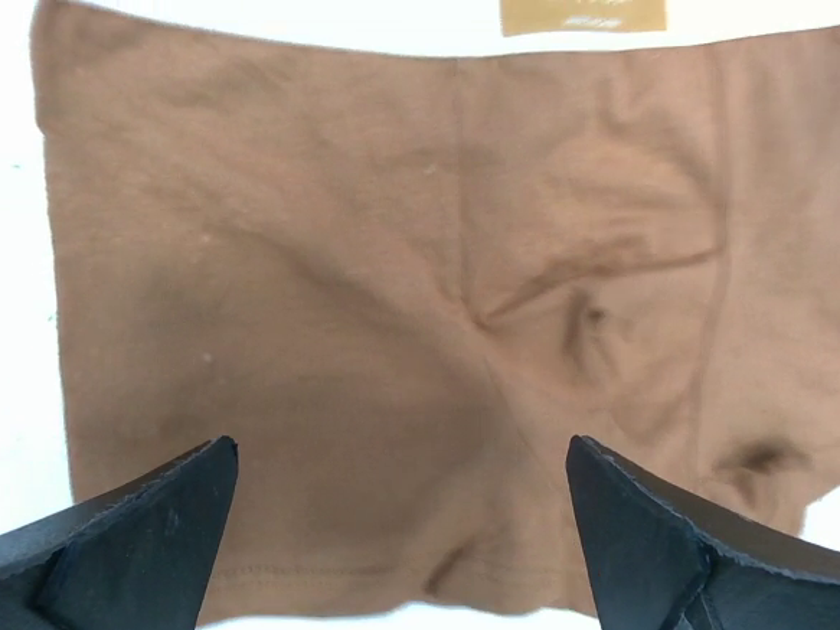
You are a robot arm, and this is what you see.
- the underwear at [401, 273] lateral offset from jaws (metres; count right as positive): -0.002
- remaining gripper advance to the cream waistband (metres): 0.095
